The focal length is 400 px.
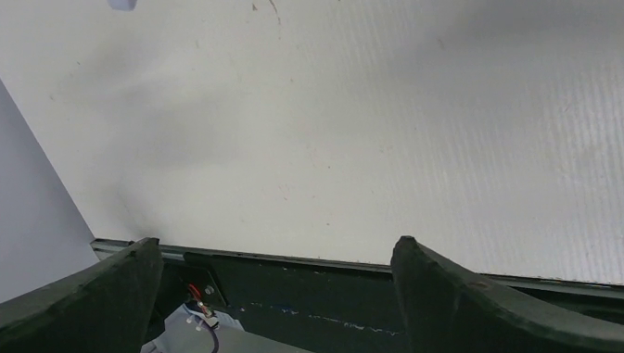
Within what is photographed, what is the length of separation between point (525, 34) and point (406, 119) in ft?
0.275

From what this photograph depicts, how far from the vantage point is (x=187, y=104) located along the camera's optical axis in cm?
40.1

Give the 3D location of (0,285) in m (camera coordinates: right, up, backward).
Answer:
(-0.583, -0.204, -0.694)

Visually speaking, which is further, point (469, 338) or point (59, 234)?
point (59, 234)

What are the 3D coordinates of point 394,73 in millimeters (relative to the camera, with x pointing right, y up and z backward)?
(53, 67, -269)

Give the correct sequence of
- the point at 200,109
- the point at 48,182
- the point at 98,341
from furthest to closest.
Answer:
the point at 48,182 → the point at 200,109 → the point at 98,341

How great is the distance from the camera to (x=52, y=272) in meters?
0.751

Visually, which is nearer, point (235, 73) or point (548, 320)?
point (548, 320)

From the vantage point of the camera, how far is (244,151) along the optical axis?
0.386 meters

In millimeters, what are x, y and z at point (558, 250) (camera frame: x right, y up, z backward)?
(156, -47, -262)

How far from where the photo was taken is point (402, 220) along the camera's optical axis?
320 mm

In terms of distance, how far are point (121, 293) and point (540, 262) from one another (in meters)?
0.265

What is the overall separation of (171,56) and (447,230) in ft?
0.960

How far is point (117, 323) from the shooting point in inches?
4.07

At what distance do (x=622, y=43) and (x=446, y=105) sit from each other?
0.286 ft

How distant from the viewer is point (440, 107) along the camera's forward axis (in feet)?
0.862

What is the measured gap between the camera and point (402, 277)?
13.8 cm

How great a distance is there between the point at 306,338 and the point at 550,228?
31.6 centimetres

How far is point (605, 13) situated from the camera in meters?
0.200

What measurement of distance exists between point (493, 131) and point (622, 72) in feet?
0.212

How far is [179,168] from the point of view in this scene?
0.464 meters

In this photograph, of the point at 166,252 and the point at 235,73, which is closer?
the point at 235,73

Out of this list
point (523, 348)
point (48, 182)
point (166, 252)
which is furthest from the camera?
point (48, 182)
